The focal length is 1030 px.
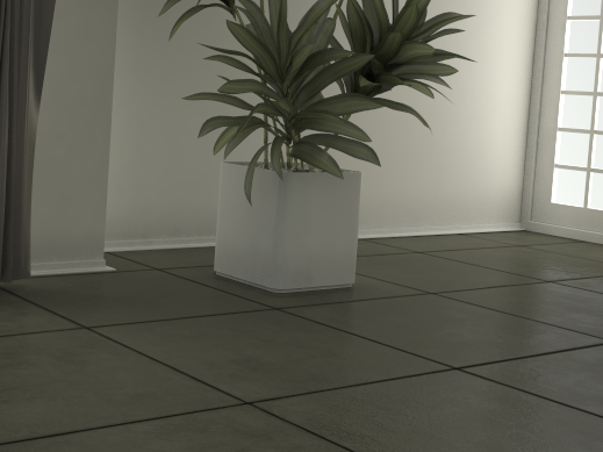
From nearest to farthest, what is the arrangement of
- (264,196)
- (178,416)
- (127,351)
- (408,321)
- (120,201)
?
(178,416), (127,351), (408,321), (264,196), (120,201)

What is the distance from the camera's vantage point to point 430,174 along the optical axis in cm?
453

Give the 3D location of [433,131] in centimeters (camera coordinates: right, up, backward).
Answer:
(57, 41, -450)

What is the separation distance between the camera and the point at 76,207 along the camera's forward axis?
3.05m

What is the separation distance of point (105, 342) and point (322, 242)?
3.13 ft

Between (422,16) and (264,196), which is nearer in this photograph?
(264,196)

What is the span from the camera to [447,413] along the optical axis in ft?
6.59

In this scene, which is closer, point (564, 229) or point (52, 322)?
point (52, 322)

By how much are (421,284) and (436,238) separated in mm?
1131

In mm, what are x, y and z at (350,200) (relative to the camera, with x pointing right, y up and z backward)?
(146, 78, -3133)

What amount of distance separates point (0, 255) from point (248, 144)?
57.9 inches

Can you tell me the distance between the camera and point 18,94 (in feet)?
8.58

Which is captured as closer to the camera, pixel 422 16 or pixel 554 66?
pixel 422 16

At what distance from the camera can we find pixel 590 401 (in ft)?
7.14

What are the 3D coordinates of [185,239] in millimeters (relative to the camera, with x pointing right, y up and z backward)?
(-420, -51, -3705)

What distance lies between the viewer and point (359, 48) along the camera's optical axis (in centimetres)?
310

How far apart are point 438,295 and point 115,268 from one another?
3.23 feet

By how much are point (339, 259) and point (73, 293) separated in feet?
2.70

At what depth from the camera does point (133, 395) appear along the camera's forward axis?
1.93 m

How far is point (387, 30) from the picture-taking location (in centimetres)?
310

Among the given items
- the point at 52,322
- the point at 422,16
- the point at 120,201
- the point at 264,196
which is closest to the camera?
the point at 52,322

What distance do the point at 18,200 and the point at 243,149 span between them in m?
1.30

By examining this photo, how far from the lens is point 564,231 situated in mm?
4810
